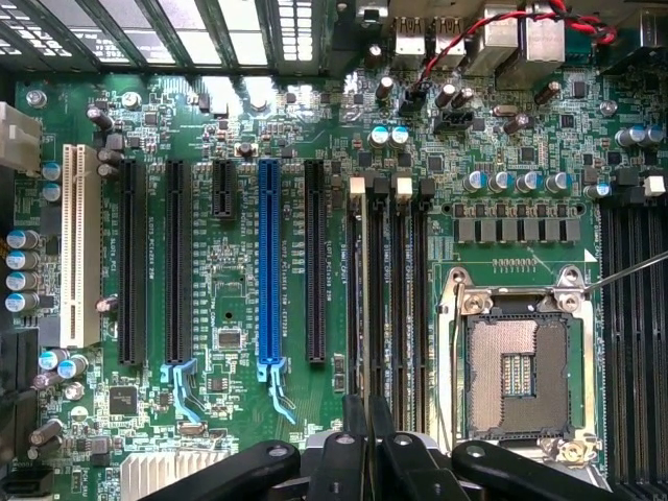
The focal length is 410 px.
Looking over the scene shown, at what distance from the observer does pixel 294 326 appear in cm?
19.0

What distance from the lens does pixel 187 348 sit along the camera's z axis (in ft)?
0.607

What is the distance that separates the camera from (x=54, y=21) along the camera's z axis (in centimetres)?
15.2

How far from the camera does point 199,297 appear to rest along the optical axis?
0.619 ft

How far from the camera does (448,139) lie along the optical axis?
0.648 ft

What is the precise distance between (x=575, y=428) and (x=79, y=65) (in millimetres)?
285

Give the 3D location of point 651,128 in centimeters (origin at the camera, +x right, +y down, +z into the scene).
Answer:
(15.3, -6.1, 19.5)

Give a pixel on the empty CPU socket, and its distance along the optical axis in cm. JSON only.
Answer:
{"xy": [520, 375], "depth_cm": 19.5}

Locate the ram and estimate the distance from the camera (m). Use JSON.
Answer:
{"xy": [362, 291], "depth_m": 0.190}

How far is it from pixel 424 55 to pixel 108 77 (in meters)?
0.146

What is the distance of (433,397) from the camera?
192 millimetres

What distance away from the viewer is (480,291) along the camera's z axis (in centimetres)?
19.2

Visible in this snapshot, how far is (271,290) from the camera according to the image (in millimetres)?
183

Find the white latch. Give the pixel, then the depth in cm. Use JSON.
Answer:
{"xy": [358, 187], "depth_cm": 17.3}

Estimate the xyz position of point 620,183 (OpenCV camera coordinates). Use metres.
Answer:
(0.138, -0.035, 0.195)

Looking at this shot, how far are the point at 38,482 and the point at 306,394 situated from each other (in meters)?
0.121

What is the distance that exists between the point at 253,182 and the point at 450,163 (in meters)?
0.094
